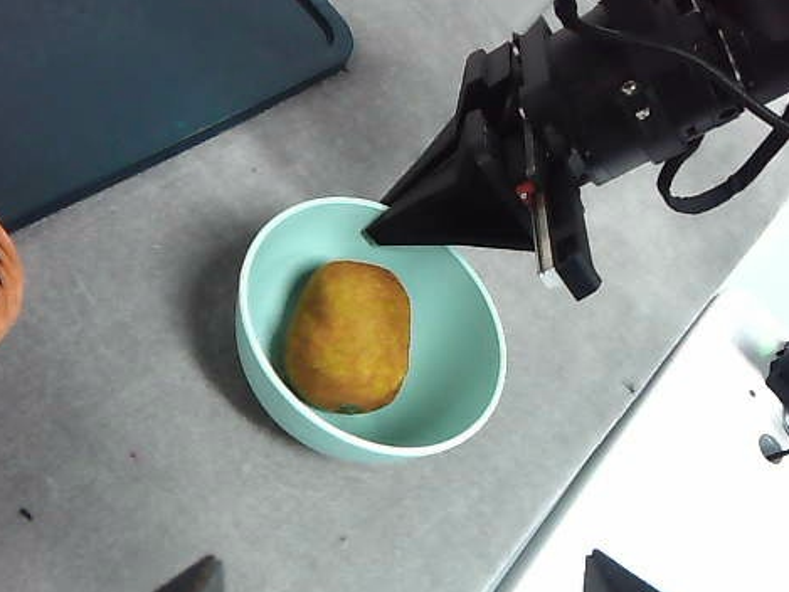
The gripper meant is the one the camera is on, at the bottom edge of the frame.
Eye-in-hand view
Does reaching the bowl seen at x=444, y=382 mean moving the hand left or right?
Right, no doubt.
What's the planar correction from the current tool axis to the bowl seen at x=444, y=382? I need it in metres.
It's 0.016 m to the right and 0.047 m down in the gripper's frame.
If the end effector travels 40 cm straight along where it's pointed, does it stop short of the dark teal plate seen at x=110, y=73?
no
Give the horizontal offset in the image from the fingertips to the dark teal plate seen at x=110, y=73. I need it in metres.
Approximately 0.141 m to the left.
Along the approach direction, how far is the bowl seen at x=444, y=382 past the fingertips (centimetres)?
22.3 cm forward.
